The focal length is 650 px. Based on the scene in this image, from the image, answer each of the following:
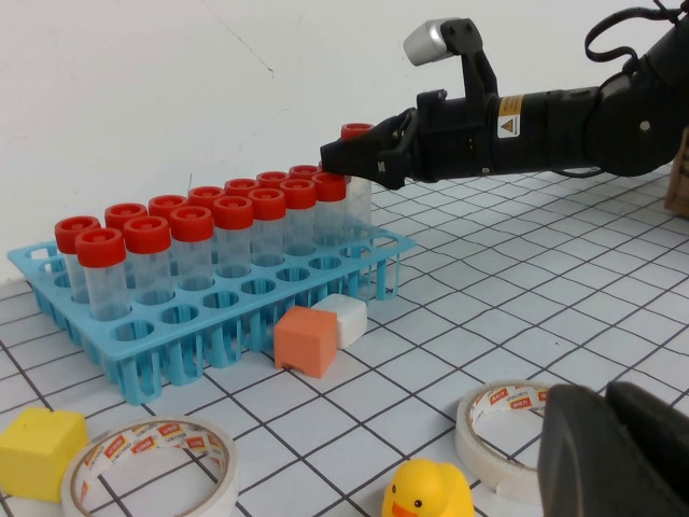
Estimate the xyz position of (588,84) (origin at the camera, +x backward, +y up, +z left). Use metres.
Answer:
(-1.190, 0.326, -0.433)

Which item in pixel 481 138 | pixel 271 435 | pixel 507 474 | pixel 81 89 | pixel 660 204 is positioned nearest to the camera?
pixel 507 474

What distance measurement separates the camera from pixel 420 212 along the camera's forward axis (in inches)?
31.87

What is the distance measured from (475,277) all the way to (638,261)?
0.600 ft

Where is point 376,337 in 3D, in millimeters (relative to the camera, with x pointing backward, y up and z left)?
(-529, -59, -23)

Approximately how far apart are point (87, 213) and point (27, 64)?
0.486 ft

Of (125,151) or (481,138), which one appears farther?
(125,151)

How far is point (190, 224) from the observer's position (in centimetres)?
46.0

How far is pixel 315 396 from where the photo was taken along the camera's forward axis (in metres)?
0.460

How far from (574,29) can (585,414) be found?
1135 millimetres

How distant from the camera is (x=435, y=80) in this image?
0.916 metres

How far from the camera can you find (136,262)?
452 millimetres

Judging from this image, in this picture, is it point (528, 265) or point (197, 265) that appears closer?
point (197, 265)

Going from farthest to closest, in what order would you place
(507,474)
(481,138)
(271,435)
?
1. (481,138)
2. (271,435)
3. (507,474)

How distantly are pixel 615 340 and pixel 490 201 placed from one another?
359 millimetres

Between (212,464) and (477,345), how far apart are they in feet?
0.754

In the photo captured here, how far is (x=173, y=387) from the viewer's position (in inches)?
18.37

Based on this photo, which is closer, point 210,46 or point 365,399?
point 365,399

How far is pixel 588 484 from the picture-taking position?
3.22 inches

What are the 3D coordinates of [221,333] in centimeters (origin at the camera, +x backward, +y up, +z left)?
(-47.3, -4.9, 9.1)

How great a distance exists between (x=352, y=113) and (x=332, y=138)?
0.142 feet

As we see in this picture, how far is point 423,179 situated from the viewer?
513mm

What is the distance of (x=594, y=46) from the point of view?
1169 mm
